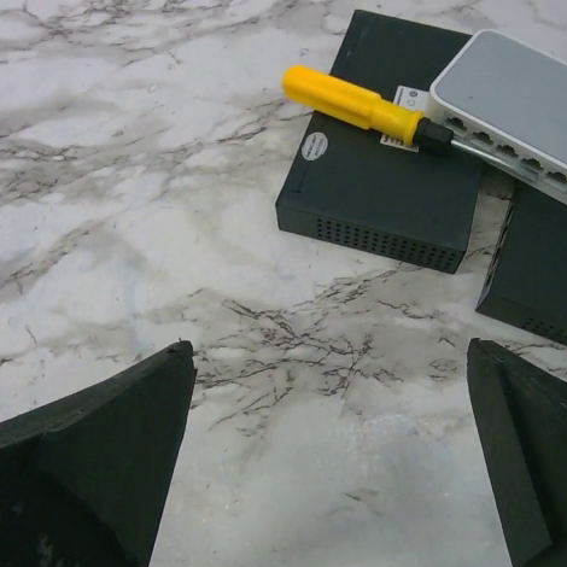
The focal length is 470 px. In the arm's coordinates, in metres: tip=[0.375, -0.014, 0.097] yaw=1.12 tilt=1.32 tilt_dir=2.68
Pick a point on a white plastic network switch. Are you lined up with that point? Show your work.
White plastic network switch: pixel (541, 115)
Spot straight below the gripper: (334, 410)
Offset right in the picture: about 0.106 m
Offset up in the picture: about 0.140 m
Picture right, in the arm's axes = (cos(yaw), sin(yaw)) = (cos(1.12), sin(1.12)) = (0.436, 0.900)
Picture up, in the arm's axes = (-sin(yaw), cos(yaw)) = (-0.900, 0.436)
Move = offset right * picture right + offset up * picture up = 0.106 * (0.436, 0.900) + 0.140 * (-0.900, 0.436) = (-0.080, 0.156) m
Goal = tip + move = (0.375, -0.014) + (-0.080, 0.156) = (0.295, 0.142) m
Distance to move = sqrt((-0.080)^2 + 0.156^2) = 0.175 m
Lined up (within 0.02 m)? 0.175 >= 0.02, so no
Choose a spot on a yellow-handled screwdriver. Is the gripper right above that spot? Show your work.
Yellow-handled screwdriver: pixel (352, 106)
Spot straight below the gripper: (334, 410)
Offset right in the picture: about 0.010 m
Offset up in the picture: about 0.151 m
Picture right, in the arm's axes = (cos(yaw), sin(yaw)) = (cos(1.12), sin(1.12)) = (0.436, 0.900)
Picture up, in the arm's axes = (-sin(yaw), cos(yaw)) = (-0.900, 0.436)
Move = offset right * picture right + offset up * picture up = 0.010 * (0.436, 0.900) + 0.151 * (-0.900, 0.436) = (-0.132, 0.075) m
Goal = tip + move = (0.375, -0.014) + (-0.132, 0.075) = (0.243, 0.061) m
Distance to move = sqrt((-0.132)^2 + 0.075^2) = 0.152 m
Lined up (within 0.02 m)? 0.152 >= 0.02, so no
